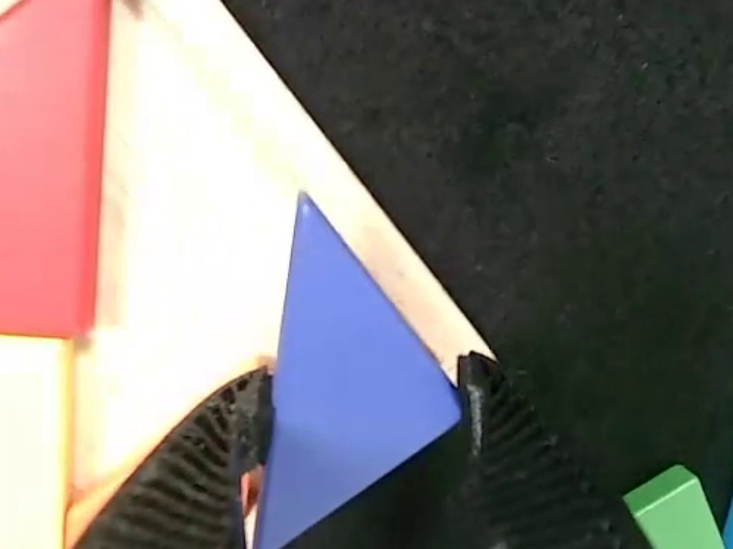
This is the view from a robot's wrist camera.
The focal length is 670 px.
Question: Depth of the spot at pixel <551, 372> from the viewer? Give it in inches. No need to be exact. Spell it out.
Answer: Six inches.

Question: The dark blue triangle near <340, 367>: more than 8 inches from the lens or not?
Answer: No.

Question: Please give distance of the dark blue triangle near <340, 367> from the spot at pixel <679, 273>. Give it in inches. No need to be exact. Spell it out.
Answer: Four inches.

